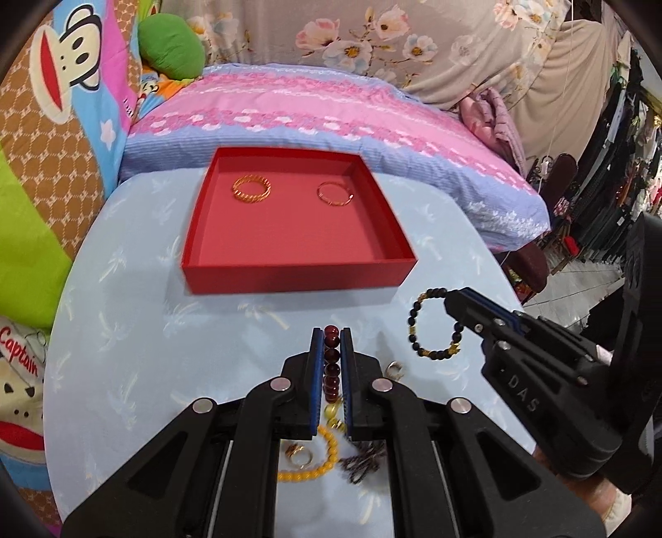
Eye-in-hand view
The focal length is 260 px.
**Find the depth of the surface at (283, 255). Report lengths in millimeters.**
294 mm

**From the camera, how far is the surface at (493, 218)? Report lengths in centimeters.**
58.0 cm

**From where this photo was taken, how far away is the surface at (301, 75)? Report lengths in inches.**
31.8 in

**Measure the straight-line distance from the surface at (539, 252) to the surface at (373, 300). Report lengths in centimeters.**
135.9 cm

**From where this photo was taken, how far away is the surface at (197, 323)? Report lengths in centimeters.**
22.1 cm

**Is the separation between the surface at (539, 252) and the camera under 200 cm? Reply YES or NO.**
YES

